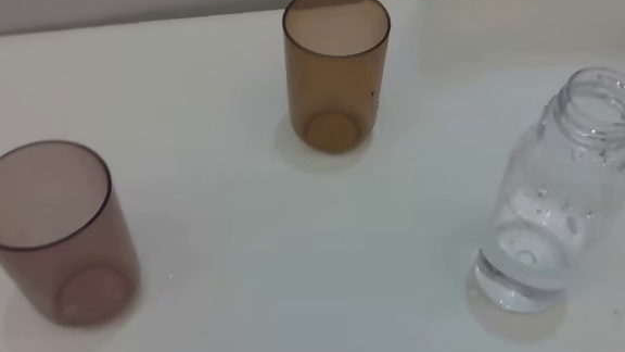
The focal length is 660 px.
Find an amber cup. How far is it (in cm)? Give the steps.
Pixel: (336, 26)
Endpoints: (287, 70), (382, 70)
Apparent span = 382 - 287 = 95 px
Physical span ≈ 6.0 cm
Depth = focal length * physical span / apparent span = 660 * 6.0 / 95 = 41.7 cm
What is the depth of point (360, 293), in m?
0.383
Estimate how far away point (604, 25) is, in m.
0.543
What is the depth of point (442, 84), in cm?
49.4
